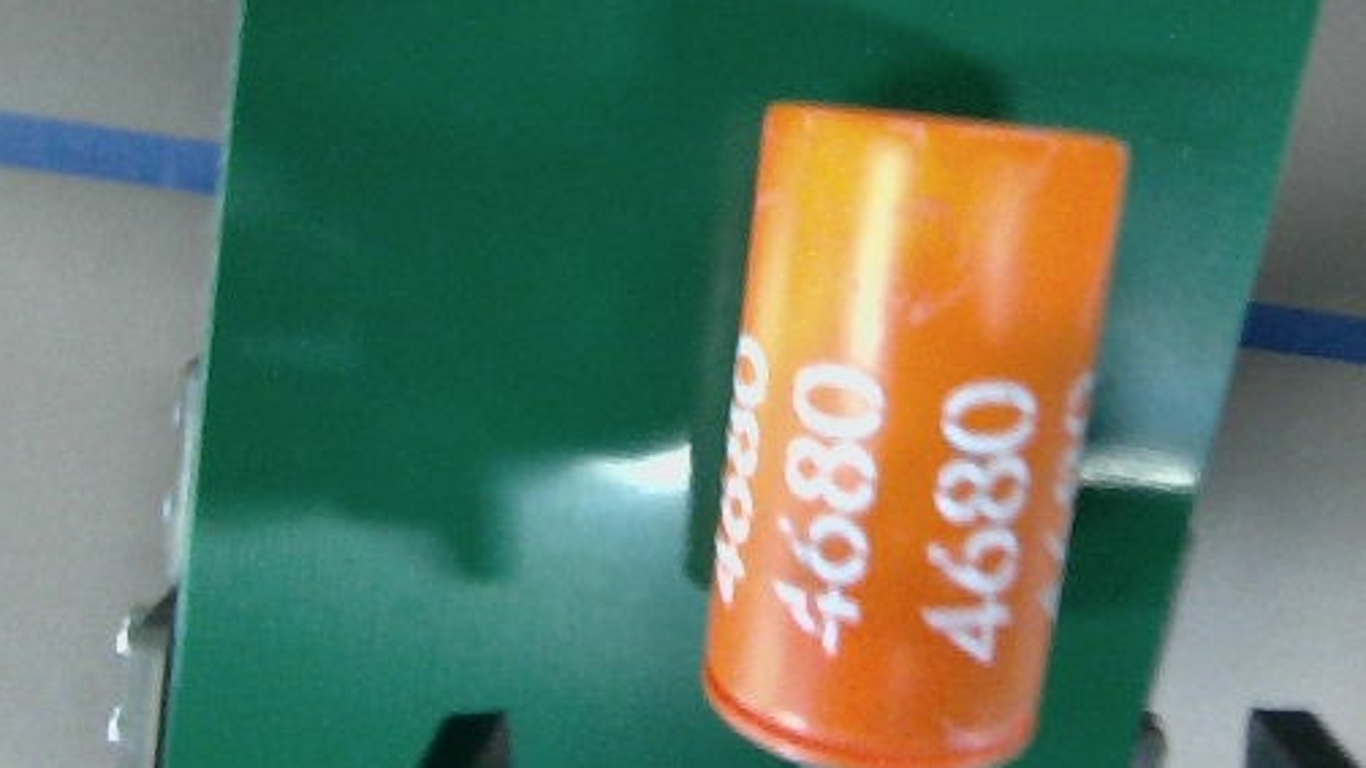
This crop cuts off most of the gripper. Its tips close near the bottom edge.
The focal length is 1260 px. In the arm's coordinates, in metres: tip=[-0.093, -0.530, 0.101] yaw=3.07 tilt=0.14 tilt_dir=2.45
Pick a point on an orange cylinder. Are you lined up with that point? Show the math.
Orange cylinder: at (927, 283)
Going straight down, the gripper lands at: (883, 732)
Offset right in the image ≈ 0.004 m
Offset up in the image ≈ 0.059 m
Image right, in the arm's axes = (cos(yaw), sin(yaw)) = (cos(3.07), sin(3.07)) = (-0.997, 0.072)
Image up, in the arm's axes = (-sin(yaw), cos(yaw)) = (-0.072, -0.997)
Move = offset right · image right + offset up · image up = 0.004 · (-0.997, 0.072) + 0.059 · (-0.072, -0.997) = (-0.008, -0.059) m
New position = tip + move = (-0.093, -0.530) + (-0.008, -0.059) = (-0.101, -0.589) m
Distance to move = √((-0.008)² + (-0.059)²) = 0.060 m
Lined up (within 0.02 m)? 0.060 ≥ 0.02, so no
